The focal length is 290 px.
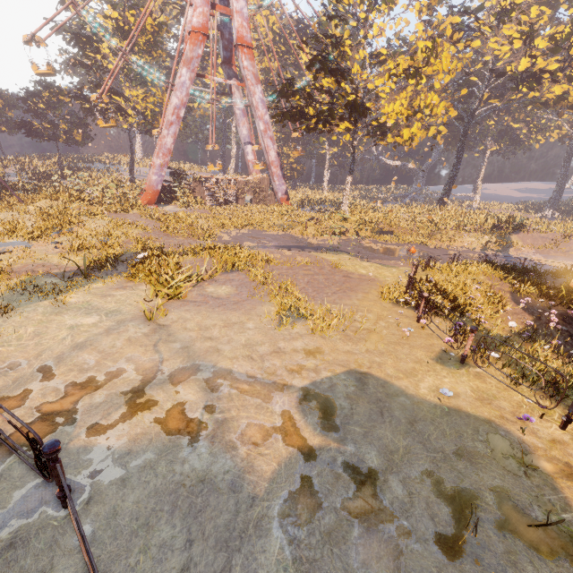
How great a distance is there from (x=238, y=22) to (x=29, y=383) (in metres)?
34.4

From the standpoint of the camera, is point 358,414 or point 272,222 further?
point 272,222

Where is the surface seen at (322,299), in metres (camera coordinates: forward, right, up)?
(9.88, 1.25, -0.45)

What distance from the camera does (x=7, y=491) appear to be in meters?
3.50

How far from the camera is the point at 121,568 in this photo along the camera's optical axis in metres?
2.92

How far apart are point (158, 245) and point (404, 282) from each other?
11.3 m

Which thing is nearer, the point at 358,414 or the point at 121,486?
the point at 121,486

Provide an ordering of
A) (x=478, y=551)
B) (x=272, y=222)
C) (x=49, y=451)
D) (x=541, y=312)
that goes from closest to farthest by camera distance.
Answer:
(x=49, y=451), (x=478, y=551), (x=541, y=312), (x=272, y=222)

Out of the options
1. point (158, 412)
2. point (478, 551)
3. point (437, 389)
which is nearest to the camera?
point (478, 551)

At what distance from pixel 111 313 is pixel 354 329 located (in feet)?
21.5

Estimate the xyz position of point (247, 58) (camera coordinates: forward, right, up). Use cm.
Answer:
(2800, -381, 2227)

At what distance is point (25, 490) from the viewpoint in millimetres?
3545

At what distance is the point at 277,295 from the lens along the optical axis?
29.0 feet

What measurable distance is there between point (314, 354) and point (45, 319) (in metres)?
6.57

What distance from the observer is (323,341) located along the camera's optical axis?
7227 millimetres

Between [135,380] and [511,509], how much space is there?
622 cm

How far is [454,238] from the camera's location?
25.1m

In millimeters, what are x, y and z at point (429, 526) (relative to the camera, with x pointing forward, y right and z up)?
(3504, 1746, -2940)

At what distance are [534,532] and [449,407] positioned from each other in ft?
6.63

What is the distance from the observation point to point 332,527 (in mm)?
3408

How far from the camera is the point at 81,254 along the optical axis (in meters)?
12.0

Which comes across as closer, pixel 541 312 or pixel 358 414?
pixel 358 414

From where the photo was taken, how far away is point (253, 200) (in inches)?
1373
